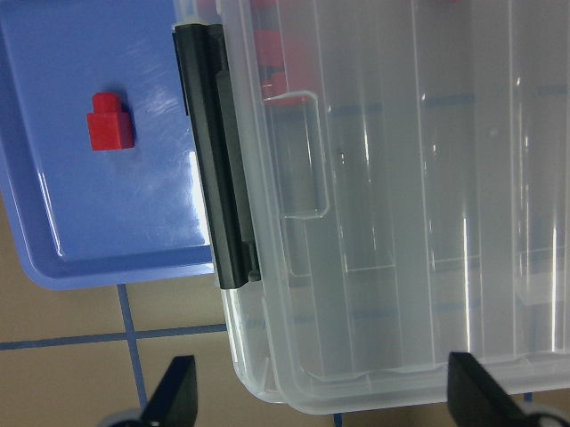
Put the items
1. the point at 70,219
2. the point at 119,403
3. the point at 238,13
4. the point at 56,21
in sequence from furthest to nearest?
the point at 119,403 > the point at 70,219 > the point at 56,21 > the point at 238,13

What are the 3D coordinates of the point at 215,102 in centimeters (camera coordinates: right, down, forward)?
(-4.7, -7.2, 26.6)

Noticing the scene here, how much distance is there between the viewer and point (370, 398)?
30.8cm

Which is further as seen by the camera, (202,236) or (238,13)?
(202,236)

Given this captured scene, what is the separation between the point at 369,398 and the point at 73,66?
0.420 meters

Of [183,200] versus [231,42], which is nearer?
[231,42]

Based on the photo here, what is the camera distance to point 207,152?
0.882 feet

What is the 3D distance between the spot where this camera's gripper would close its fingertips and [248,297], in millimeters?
147

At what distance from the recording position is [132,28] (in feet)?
1.363

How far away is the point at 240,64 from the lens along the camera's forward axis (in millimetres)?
262

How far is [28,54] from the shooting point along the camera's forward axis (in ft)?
1.379

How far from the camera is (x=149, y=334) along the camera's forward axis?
493mm

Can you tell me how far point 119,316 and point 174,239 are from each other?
118 mm

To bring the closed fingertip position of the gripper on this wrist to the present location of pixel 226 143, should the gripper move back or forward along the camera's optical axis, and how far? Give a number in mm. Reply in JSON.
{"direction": "forward", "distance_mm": 113}

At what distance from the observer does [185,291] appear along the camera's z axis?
480mm

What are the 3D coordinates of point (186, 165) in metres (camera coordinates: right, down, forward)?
(-0.109, -0.054, 0.446)

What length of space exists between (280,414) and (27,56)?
19.60 inches

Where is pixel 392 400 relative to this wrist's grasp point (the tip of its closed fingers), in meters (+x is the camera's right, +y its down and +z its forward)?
(0.066, 0.081, 0.148)

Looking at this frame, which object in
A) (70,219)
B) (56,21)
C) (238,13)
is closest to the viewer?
(238,13)

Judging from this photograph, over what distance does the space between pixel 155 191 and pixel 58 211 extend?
4.38 inches

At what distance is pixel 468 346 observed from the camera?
328 mm

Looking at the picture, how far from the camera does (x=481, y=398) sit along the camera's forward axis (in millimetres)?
118

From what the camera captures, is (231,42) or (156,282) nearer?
(231,42)

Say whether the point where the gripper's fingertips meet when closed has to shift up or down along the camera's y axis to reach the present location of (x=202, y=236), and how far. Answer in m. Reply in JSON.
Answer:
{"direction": "up", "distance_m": 0.034}

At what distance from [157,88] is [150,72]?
0.66 inches

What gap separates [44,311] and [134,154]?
0.222 m

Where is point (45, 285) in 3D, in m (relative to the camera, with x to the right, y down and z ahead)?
(-0.263, 0.076, 0.450)
